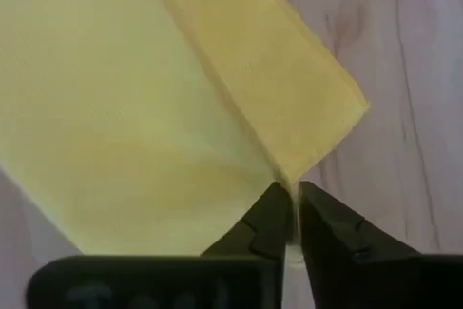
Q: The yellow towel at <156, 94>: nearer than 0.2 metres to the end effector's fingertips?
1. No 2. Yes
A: 2. Yes
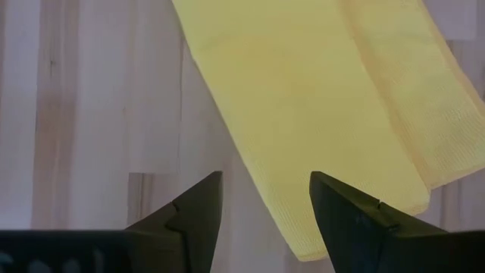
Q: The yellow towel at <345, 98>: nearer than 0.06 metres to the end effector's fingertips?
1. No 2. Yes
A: 1. No
